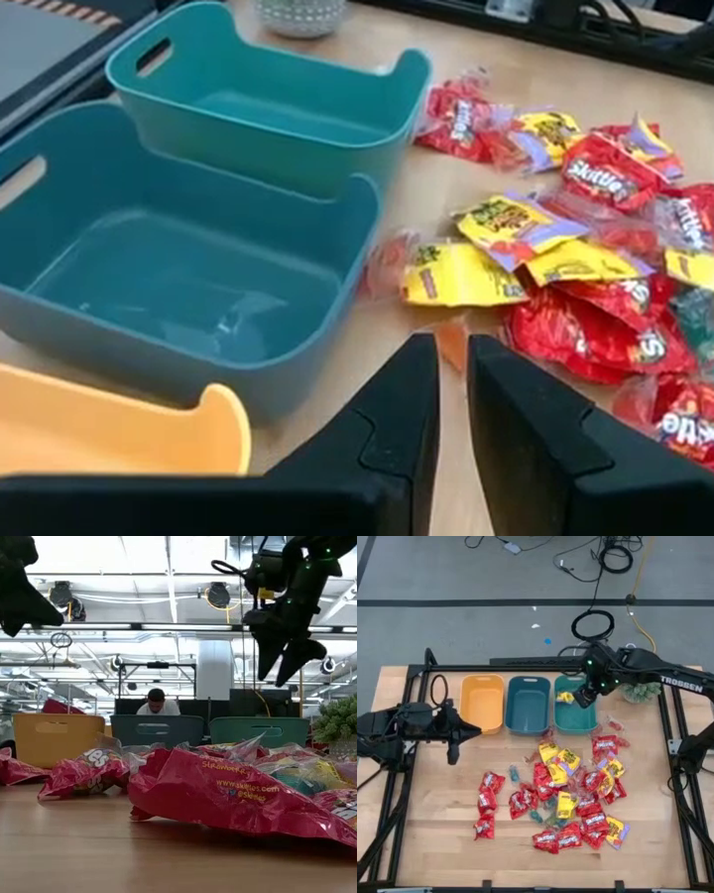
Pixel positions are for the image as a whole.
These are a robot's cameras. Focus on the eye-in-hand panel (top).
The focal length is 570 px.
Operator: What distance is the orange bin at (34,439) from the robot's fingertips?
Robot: 259 mm
